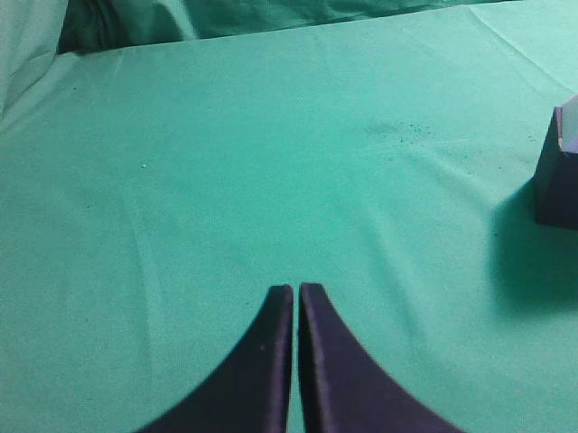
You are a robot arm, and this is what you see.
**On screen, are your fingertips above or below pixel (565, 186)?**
below

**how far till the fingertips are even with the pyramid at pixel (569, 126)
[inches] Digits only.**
7.8

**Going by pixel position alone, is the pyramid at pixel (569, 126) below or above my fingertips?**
above

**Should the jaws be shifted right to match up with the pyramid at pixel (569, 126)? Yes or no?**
yes

